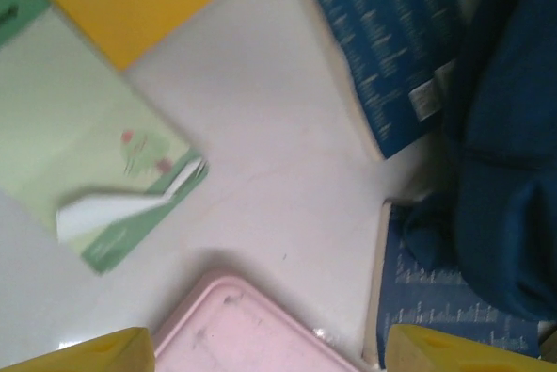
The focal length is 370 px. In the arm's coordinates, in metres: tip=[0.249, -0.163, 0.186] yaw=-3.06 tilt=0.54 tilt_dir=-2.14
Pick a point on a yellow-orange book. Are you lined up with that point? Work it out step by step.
Yellow-orange book: pixel (131, 9)
Where the gripper would land: (187, 247)
Offset right in the image ~ -0.031 m
Offset up in the image ~ 0.146 m
Image right, in the arm's axes = (cos(yaw), sin(yaw)) = (cos(-3.06), sin(-3.06)) = (-0.997, -0.082)
Image up, in the arm's axes = (-sin(yaw), cos(yaw)) = (0.082, -0.997)
Move = offset right * image right + offset up * image up = -0.031 * (-0.997, -0.082) + 0.146 * (0.082, -0.997) = (0.043, -0.143) m
New position = tip + move = (0.249, -0.163) + (0.043, -0.143) = (0.292, -0.306) m
Distance to move = sqrt(0.043**2 + (-0.143)**2) = 0.149 m
Lined up (within 0.02 m)? 0.149 >= 0.02, so no
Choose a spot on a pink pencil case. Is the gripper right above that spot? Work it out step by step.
Pink pencil case: pixel (253, 358)
Where the gripper would land: (187, 247)
Offset right in the image ~ 0.040 m
Offset up in the image ~ -0.075 m
Image right, in the arm's axes = (cos(yaw), sin(yaw)) = (cos(-3.06), sin(-3.06)) = (-0.997, -0.082)
Image up, in the arm's axes = (-sin(yaw), cos(yaw)) = (0.082, -0.997)
Move = offset right * image right + offset up * image up = 0.040 * (-0.997, -0.082) + (-0.075) * (0.082, -0.997) = (-0.046, 0.071) m
New position = tip + move = (0.249, -0.163) + (-0.046, 0.071) = (0.203, -0.092) m
Distance to move = sqrt((-0.046)**2 + 0.071**2) = 0.085 m
Lined up (within 0.02 m)? 0.085 >= 0.02, so no
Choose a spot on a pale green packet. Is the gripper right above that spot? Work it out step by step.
Pale green packet: pixel (65, 132)
Where the gripper would land: (187, 247)
Offset right in the image ~ -0.068 m
Offset up in the image ~ 0.073 m
Image right, in the arm's axes = (cos(yaw), sin(yaw)) = (cos(-3.06), sin(-3.06)) = (-0.997, -0.082)
Image up, in the arm's axes = (-sin(yaw), cos(yaw)) = (0.082, -0.997)
Move = offset right * image right + offset up * image up = -0.068 * (-0.997, -0.082) + 0.073 * (0.082, -0.997) = (0.074, -0.067) m
New position = tip + move = (0.249, -0.163) + (0.074, -0.067) = (0.323, -0.230) m
Distance to move = sqrt(0.074**2 + (-0.067)**2) = 0.100 m
Lined up (within 0.02 m)? 0.100 >= 0.02, so no
